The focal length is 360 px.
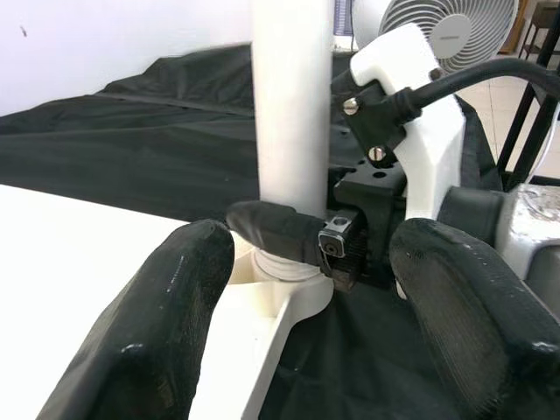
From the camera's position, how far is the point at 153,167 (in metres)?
0.347

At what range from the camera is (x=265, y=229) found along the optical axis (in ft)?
0.553

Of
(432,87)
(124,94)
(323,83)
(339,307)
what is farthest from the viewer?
(124,94)

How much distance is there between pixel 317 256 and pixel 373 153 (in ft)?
0.168

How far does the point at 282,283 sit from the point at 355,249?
0.191 feet

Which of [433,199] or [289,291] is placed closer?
[433,199]

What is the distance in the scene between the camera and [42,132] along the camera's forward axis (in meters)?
0.402

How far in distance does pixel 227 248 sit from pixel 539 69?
11.2cm

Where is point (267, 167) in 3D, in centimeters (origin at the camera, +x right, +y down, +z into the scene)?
(-0.7, -2.0, 17.3)

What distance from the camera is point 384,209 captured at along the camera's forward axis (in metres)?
0.152

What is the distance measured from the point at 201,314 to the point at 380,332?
0.162m

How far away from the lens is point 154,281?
6.4 centimetres

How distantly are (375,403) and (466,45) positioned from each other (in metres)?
0.579

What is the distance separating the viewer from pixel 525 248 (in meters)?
0.119

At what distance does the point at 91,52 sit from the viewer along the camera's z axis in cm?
51.2

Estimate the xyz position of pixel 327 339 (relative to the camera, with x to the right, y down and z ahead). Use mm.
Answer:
(27, 77, 207)

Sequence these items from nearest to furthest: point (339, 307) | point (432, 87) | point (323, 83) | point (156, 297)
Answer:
point (156, 297) → point (432, 87) → point (323, 83) → point (339, 307)

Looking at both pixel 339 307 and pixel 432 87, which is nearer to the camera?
pixel 432 87

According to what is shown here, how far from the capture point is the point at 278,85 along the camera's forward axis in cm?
15.2

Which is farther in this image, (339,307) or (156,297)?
(339,307)

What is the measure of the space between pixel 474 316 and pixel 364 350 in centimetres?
15.0

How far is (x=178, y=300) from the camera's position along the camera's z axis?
0.205 feet

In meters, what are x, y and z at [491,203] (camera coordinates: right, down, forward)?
(0.080, -0.002, 0.135)
